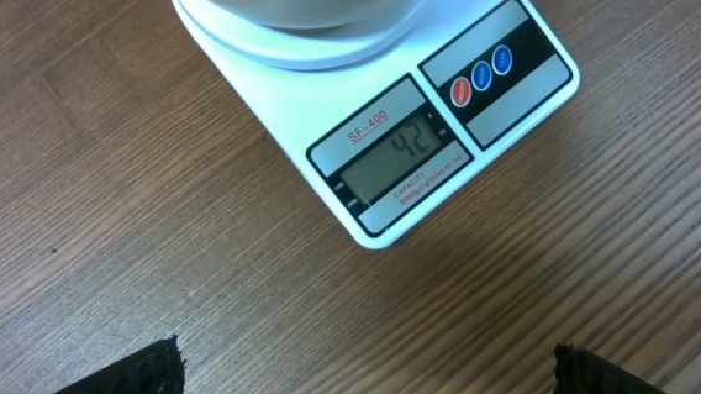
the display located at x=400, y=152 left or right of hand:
right
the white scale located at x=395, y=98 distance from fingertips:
144 mm
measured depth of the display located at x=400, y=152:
201 mm
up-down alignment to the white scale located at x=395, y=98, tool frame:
40 mm up
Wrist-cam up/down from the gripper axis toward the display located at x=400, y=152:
up
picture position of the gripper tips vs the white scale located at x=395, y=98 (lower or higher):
lower
